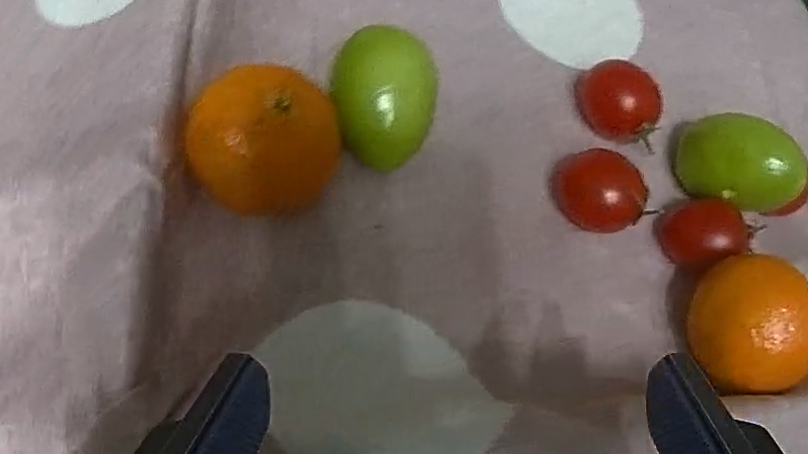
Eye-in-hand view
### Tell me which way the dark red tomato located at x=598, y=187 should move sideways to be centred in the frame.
Left.

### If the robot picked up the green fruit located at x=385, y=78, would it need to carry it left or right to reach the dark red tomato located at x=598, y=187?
Right.

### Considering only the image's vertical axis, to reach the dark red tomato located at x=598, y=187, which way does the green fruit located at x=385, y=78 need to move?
Down.

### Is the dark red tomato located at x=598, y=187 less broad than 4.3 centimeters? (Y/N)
Y.

